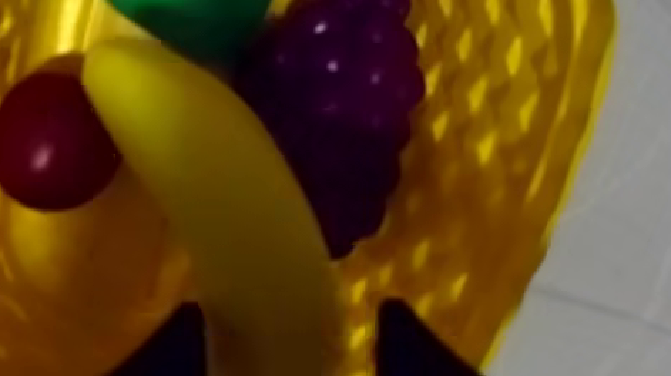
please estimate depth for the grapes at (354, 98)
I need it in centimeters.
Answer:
about 16.3 cm
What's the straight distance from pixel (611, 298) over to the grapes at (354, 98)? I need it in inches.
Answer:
about 9.3 in
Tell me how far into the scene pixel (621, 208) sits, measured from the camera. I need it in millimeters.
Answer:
about 280 mm
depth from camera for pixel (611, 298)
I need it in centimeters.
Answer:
about 30.4 cm
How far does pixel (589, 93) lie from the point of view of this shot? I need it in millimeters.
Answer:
about 130 mm
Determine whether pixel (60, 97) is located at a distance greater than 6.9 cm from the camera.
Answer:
yes
